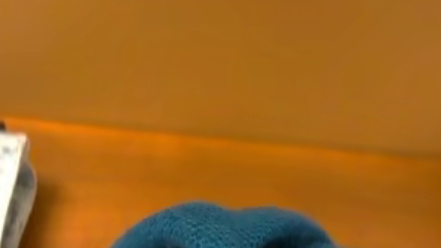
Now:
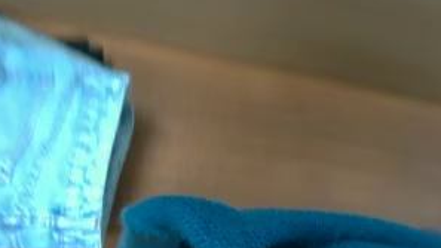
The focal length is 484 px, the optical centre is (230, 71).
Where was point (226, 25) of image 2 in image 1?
[122, 91]
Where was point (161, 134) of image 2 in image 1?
[65, 199]
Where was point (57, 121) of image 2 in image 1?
out of view
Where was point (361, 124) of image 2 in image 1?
[261, 172]
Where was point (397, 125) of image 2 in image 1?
[294, 170]
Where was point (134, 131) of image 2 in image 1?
[36, 197]
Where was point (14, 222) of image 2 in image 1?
out of view
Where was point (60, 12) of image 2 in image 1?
out of view
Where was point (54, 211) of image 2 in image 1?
out of view
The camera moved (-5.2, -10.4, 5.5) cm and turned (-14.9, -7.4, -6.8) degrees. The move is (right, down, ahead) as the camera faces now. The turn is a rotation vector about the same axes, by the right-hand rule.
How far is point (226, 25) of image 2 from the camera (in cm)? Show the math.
Same point in image 1: (122, 91)
Lens distortion: small
Corrected for the turn = (122, 91) rotated by (14.9, 7.4, 6.8) degrees = (190, -45)
Shift in y = -45 - 25 = -70 px
Pixels from centre = -45 - 71 = -116 px
Depth = (focal length * move down - pixels from centre * move ahead) / shift = (484 * (-10.4) - (-116) * 5.5) / (-70) = (-5033.6 - (-638)) / (-70) = -4395.6 / (-70) = 62.8 cm
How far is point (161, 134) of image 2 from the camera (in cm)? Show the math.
Same point in image 1: (65, 199)
Lens distortion: small
Corrected for the turn = (65, 199) rotated by (14.9, 7.4, 6.8) degrees = (130, 53)
Shift in y = 53 - 134 = -81 px
Pixels from centre = 53 - 71 = -18 px
Depth = (focal length * move down - pixels from centre * move ahead) / shift = (484 * (-10.4) - (-18) * 5.5) / (-81) = (-5033.6 - (-99)) / (-81) = -4934.6 / (-81) = 60.9 cm
